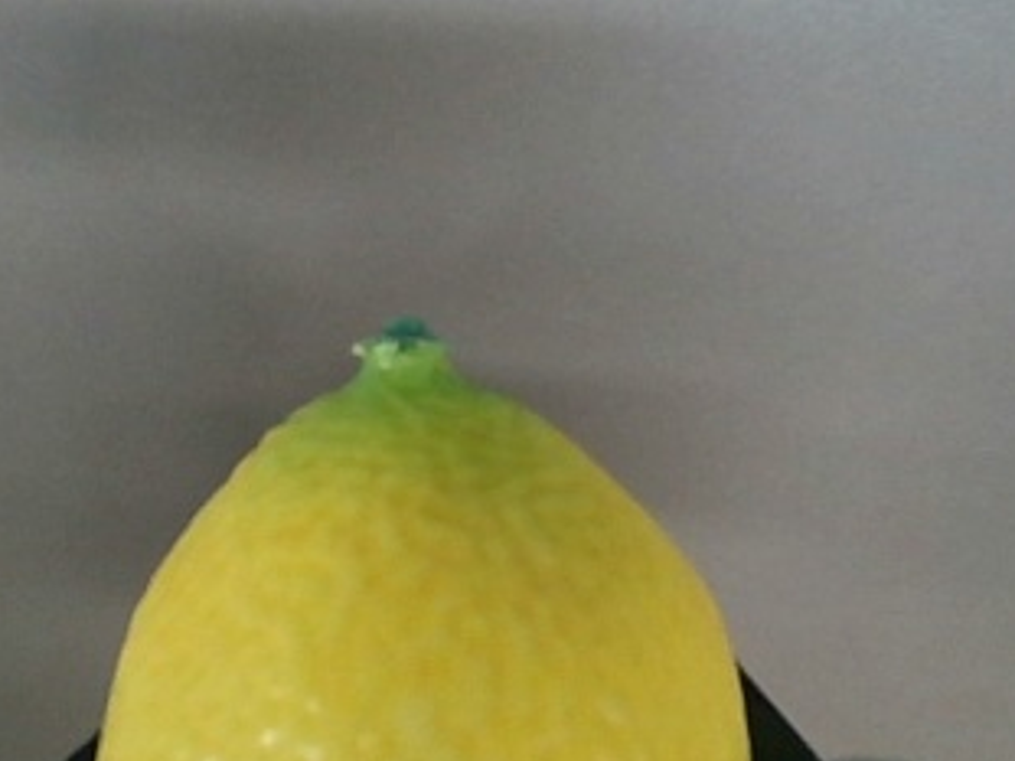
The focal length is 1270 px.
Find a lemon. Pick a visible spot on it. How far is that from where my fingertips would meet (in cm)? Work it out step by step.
Where the fingertips would meet: pixel (463, 671), depth ≈ 16.4 cm
Lemon: pixel (425, 743), depth ≈ 9.1 cm
Ahead = object depth − fingertip depth = 9.1 − 16.4 = -7.3 cm
Right of the fingertips ≈ 0.2 cm
Down from the fingertips ≈ -2.1 cm
Straight-line distance = √(ahead² + right² + down²) = √((-7.3)² + 0.2² + (-2.1)²) = 7.6 cm
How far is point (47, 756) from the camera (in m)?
0.304
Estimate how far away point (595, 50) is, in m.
0.262
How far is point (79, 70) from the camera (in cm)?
27.0
